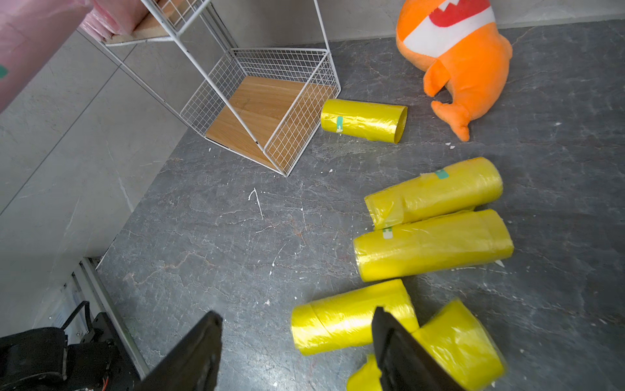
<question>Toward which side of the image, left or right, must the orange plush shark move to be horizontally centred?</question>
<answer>Left</answer>
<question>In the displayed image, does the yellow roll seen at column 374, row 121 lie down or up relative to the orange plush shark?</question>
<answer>Down</answer>
